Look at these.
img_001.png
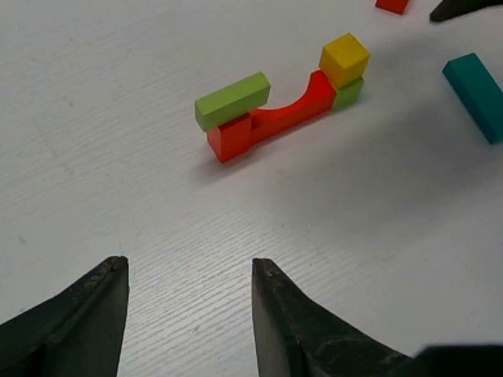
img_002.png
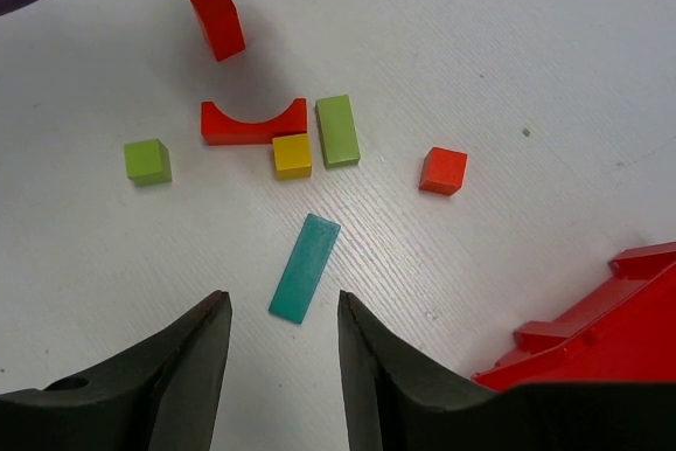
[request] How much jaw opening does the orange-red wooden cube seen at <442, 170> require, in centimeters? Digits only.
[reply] 2.9
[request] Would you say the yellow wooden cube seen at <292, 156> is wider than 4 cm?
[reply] No.
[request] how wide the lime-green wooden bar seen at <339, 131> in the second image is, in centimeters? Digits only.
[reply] 2.7
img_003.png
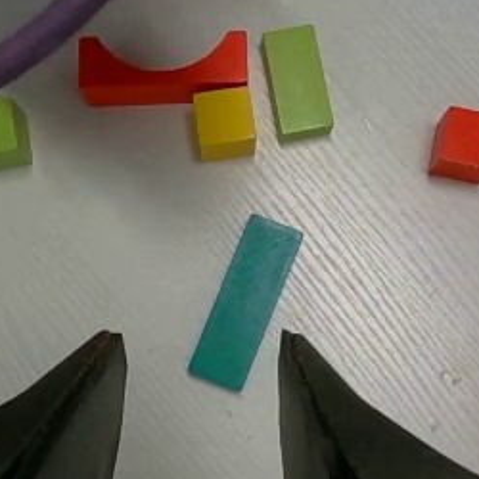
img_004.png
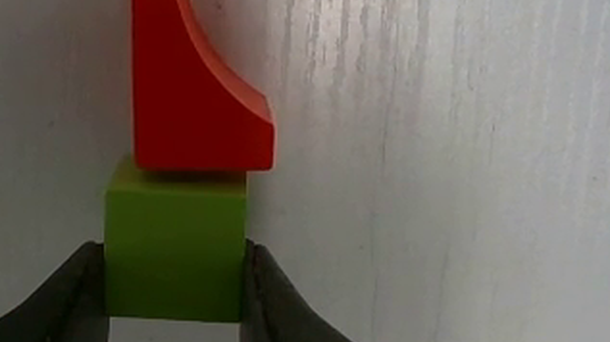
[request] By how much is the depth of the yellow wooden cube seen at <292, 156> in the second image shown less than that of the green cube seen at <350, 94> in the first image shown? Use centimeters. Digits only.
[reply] 7.2
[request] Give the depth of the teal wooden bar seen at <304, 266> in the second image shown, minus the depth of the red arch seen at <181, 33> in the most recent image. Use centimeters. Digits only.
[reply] 19.9
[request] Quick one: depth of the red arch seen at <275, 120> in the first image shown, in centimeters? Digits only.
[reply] 37.4
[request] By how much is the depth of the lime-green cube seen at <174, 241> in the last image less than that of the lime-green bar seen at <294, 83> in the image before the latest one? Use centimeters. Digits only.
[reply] 20.9
